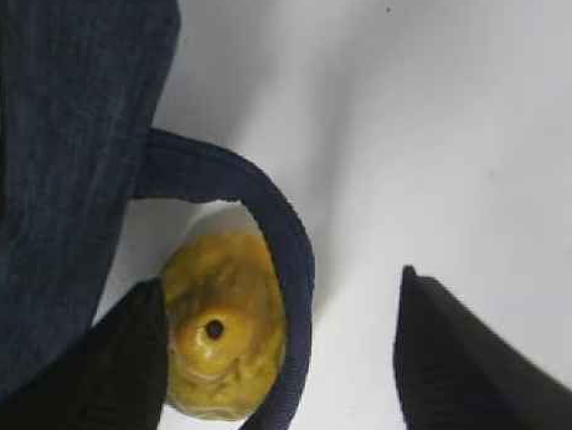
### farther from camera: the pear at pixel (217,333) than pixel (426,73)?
nope

